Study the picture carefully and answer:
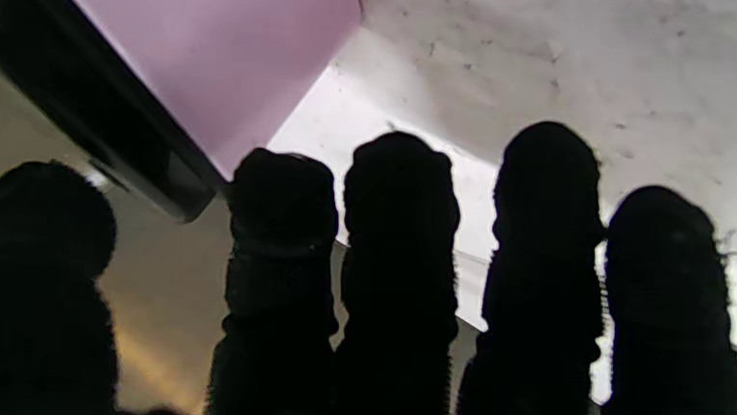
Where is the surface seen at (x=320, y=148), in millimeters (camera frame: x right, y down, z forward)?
(-24, -30, 263)

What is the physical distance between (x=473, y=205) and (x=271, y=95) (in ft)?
0.357

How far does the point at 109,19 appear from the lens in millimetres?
90

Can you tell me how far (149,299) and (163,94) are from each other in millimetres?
362

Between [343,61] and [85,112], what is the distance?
97mm

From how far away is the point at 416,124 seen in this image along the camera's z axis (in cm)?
18.4

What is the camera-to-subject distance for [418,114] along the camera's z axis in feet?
0.580

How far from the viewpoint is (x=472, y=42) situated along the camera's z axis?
0.428 feet

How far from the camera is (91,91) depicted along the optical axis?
0.095 metres

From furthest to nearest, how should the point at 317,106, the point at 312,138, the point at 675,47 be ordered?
1. the point at 312,138
2. the point at 317,106
3. the point at 675,47

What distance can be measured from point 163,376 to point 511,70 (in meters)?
0.366

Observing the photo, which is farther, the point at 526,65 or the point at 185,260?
the point at 185,260

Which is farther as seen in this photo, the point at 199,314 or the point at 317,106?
the point at 199,314

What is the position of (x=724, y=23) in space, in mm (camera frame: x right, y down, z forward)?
(61, -32, 87)

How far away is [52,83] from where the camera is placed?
9.0cm

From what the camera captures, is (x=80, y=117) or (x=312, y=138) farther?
(x=312, y=138)

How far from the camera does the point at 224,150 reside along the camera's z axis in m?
0.123

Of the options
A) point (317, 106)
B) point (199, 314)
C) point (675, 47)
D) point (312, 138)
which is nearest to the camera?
point (675, 47)

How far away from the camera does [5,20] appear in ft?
0.259

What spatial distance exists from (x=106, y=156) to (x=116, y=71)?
18 mm

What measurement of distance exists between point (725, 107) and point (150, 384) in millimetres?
406

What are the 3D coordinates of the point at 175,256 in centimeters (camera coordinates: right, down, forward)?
(-16.2, 4.0, 44.5)

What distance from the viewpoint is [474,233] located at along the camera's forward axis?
23.3 cm
